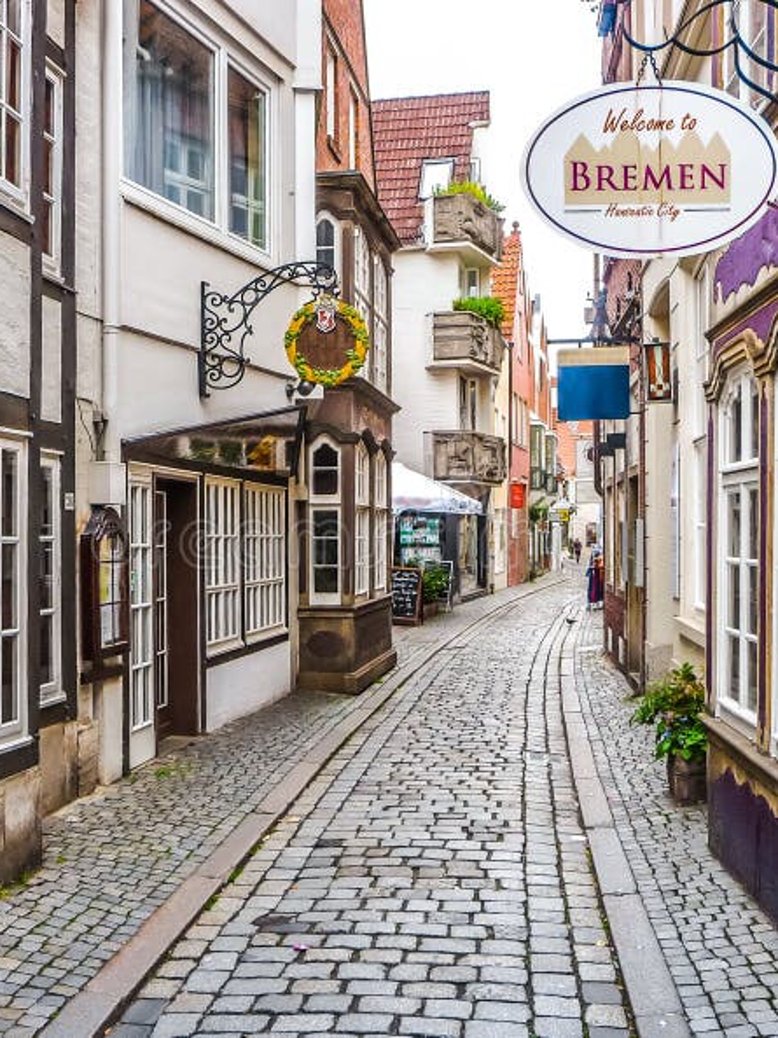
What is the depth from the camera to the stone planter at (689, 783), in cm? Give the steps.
Opposite edges: (679, 755), (679, 805)
Physical size parallel to the image plane ≈ 34.7 cm
Size in the image = 805 − 755 = 50 px
Focal length ≈ 1280 px
Distance = focal length × physical size / size in the image = 1280 × 34.7 / 50 = 888.3 cm
